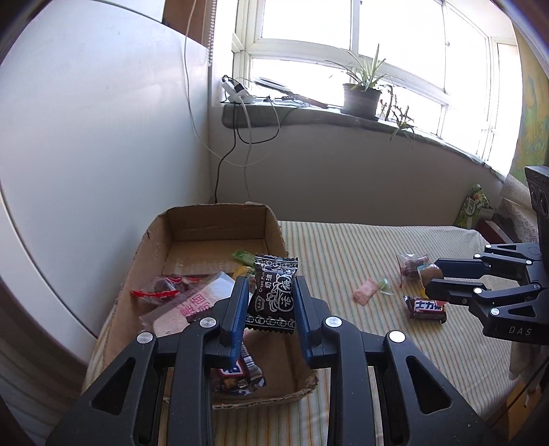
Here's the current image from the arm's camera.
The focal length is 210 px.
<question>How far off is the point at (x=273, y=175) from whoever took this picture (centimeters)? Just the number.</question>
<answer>66</answer>
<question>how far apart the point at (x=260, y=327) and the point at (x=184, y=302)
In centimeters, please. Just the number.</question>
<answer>11</answer>
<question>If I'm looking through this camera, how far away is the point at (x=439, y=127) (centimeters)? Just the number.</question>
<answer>118</answer>
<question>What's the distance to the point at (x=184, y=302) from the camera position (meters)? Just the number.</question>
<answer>0.18</answer>
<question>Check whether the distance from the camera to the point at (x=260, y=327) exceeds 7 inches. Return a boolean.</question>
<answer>false</answer>
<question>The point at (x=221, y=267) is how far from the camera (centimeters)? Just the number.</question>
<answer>28</answer>
